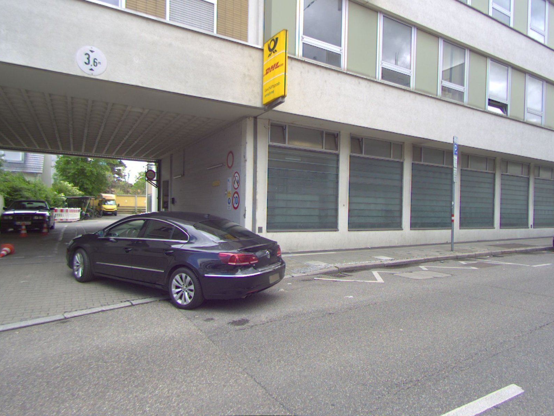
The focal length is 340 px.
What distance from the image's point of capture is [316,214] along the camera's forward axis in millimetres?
11941

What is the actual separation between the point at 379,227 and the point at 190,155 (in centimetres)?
844

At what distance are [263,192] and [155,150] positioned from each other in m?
9.70

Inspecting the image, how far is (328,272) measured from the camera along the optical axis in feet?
28.2

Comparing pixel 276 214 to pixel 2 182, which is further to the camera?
pixel 2 182

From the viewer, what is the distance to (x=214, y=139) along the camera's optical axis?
12438 mm

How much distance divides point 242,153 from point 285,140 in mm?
1628

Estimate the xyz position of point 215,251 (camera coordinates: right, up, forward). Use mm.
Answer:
(-922, -623, 5086)

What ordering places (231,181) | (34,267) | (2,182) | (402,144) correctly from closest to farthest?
(34,267) → (231,181) → (402,144) → (2,182)

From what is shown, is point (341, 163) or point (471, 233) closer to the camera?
point (341, 163)

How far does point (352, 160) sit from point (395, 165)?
2.36m

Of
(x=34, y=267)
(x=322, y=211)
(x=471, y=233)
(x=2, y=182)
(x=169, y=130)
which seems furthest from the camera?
(x=2, y=182)

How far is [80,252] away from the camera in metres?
6.45

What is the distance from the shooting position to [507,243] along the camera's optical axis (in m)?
15.0

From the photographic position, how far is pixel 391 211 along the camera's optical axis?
46.7 feet

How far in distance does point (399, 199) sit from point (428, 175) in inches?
83.3

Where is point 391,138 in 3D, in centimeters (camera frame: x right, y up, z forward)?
(448, 264, 1358)

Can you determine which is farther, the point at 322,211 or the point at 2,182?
the point at 2,182

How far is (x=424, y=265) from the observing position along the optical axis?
31.7 feet

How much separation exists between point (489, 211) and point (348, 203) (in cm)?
938

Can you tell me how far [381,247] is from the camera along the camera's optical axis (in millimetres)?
12532

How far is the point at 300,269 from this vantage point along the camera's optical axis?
8448 millimetres

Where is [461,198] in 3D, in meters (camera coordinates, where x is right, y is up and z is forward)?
(8.59, 0.40, 16.21)
